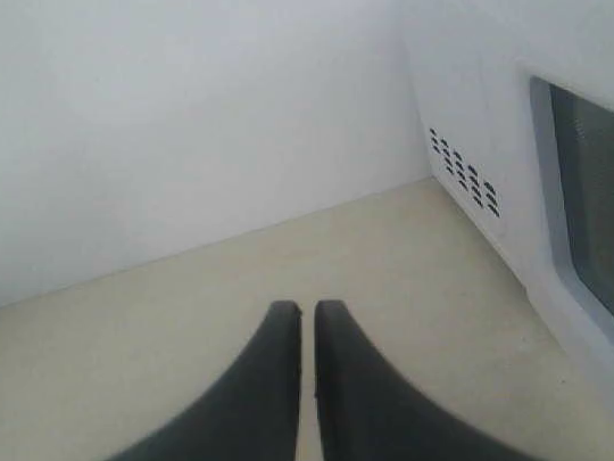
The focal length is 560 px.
As far as I can tell, the spot at pixel (19,54) is 58.6cm from the camera.
The photo places the spot at pixel (177,396) at a depth of 47.0cm.
Out of the spot at pixel (266,171) and the spot at pixel (506,43), closest to the camera is the spot at pixel (506,43).
Between the spot at pixel (27,324) and the spot at pixel (515,447), the one that lies farther from the camera is the spot at pixel (27,324).
The range from the camera to the spot at pixel (497,221) is 45.8cm.
